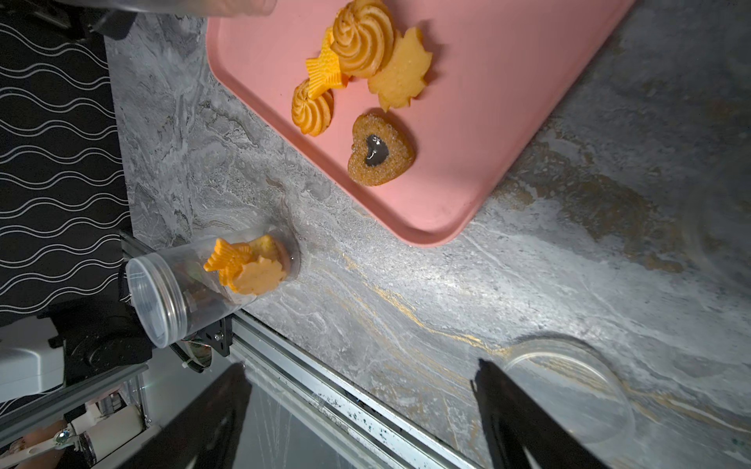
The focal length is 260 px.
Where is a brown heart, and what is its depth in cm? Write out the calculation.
Position in the image: (382, 150)
Edges: (351, 147), (415, 156)
Size in the image = sqrt((415 - 351)**2 + (156 - 147)**2) = 65 px
True size ~ 4.8 cm
Distance = focal length * true size / size in the image = 260 * 4.8 / 65 = 19.2 cm
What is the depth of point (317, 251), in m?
0.256
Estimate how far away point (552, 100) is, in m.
0.133
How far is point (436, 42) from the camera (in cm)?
16.1
